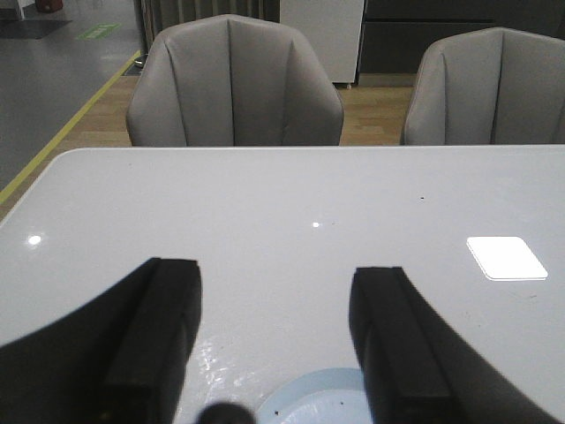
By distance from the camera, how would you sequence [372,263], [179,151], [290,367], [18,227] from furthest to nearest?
[179,151]
[18,227]
[372,263]
[290,367]

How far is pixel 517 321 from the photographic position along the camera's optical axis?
48.1 cm

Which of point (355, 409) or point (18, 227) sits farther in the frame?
point (18, 227)

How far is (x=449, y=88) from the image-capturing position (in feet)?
3.197

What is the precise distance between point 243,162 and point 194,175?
92 mm

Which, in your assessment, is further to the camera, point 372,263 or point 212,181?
point 212,181

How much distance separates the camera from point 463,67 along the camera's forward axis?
3.197ft

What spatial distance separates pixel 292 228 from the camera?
618 millimetres

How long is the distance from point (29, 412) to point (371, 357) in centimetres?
6.2

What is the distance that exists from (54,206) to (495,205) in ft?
2.205

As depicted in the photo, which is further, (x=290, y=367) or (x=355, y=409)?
(x=290, y=367)

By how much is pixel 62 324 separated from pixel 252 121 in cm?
103.0

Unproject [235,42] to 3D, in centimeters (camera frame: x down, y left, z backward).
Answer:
(-36.1, 11.6, -104.9)

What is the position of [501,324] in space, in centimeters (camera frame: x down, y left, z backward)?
(14.5, -24.0, -47.8)

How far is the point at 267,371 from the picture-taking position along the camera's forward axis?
1.393 feet

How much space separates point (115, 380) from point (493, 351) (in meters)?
0.465

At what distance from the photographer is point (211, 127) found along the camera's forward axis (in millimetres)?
1074

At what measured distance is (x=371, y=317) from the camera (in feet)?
0.307

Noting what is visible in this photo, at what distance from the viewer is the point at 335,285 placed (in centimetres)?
52.3

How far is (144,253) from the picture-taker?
1.861 feet

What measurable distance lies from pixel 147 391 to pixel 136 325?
0.057 ft

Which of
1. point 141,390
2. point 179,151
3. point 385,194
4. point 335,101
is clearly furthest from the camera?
point 335,101

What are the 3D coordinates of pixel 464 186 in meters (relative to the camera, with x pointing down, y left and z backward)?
(-0.009, -0.301, -0.721)
